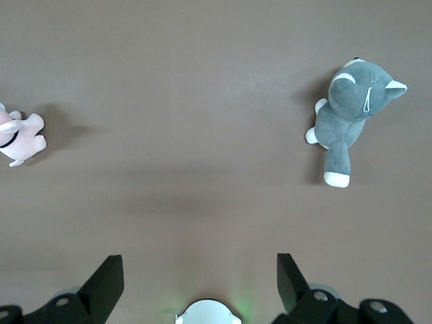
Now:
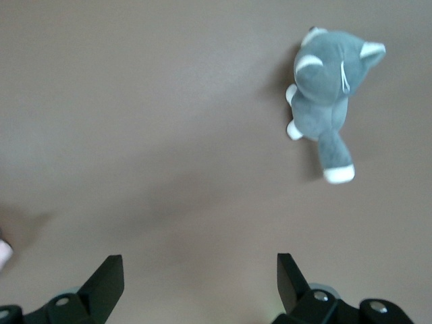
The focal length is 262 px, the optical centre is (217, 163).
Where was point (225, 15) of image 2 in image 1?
[291, 24]
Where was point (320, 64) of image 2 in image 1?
[353, 82]
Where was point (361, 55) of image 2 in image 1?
[387, 87]
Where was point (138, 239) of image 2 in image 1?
[150, 178]
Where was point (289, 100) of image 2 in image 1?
[317, 110]
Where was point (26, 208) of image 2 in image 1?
[72, 117]
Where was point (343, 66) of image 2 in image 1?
[369, 91]
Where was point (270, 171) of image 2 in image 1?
[280, 162]
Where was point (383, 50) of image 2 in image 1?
[404, 88]
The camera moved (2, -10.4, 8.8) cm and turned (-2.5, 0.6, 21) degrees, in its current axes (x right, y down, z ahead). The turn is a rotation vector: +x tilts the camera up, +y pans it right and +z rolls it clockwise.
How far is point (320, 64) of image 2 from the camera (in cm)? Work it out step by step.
Same point in image 1: (353, 82)
Lens distortion: small
Corrected for the turn = (353, 82) rotated by (2.5, -0.6, -21) degrees = (311, 26)
Disparity in y = 26 - 64 = -38 px
Pixels from centre = 26 - 163 = -137 px
Depth = (focal length * move down - pixels from centre * move ahead) / disparity = (262 * (-10.4) - (-137) * 8.8) / (-38) = (-2724.8 - (-1205.6)) / (-38) = -1519.2 / (-38) = 40.0 cm
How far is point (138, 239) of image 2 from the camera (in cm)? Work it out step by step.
Same point in image 1: (150, 178)
Lens distortion: small
Corrected for the turn = (150, 178) rotated by (2.5, -0.6, -21) degrees = (155, 190)
Disparity in y = 190 - 239 = -49 px
Pixels from centre = 190 - 163 = 27 px
Depth = (focal length * move down - pixels from centre * move ahead) / disparity = (262 * (-10.4) - 27 * 8.8) / (-49) = (-2724.8 - 237.6) / (-49) = -2962.4 / (-49) = 60.5 cm
